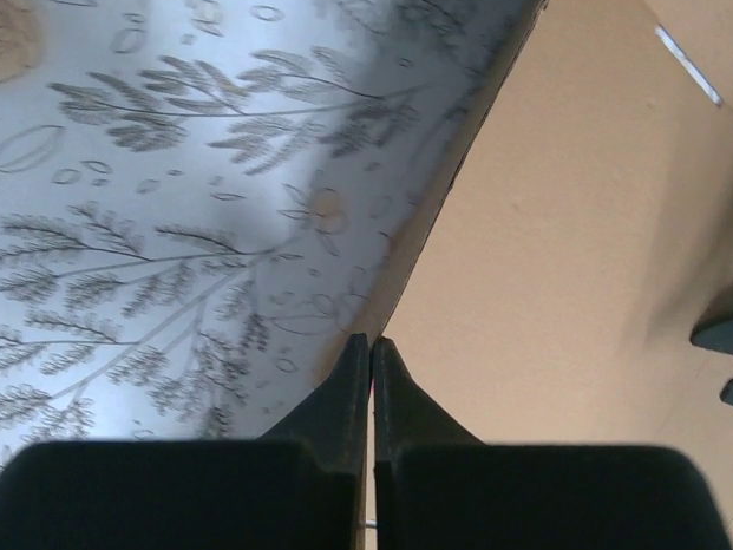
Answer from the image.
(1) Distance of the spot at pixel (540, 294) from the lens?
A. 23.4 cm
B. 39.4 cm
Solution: A
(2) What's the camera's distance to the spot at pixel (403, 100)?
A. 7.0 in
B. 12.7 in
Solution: A
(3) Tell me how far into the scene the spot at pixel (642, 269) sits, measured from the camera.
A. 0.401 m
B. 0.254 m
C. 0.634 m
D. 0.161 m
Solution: B
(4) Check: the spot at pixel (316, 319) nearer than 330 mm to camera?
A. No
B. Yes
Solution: B
